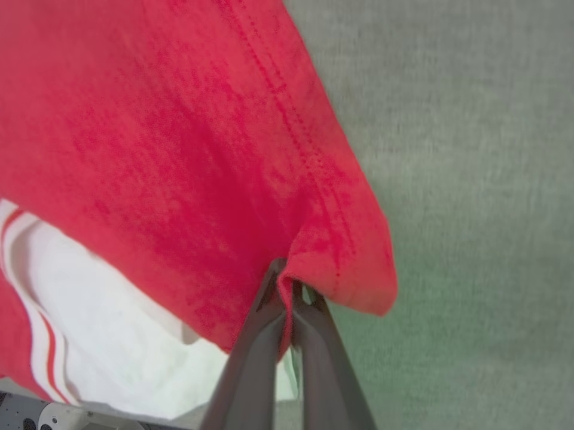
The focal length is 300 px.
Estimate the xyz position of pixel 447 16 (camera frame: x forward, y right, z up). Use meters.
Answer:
(0.095, 0.053, 0.066)

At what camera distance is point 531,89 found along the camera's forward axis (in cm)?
9.4

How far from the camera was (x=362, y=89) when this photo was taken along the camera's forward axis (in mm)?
103

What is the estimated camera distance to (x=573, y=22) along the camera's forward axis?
0.297 feet

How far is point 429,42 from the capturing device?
0.095m

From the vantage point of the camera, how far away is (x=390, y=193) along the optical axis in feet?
0.347

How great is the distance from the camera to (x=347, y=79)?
10.4 centimetres

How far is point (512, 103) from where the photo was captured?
3.68 inches

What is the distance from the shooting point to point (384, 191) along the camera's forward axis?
4.17 inches

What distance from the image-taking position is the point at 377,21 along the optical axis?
3.87 inches
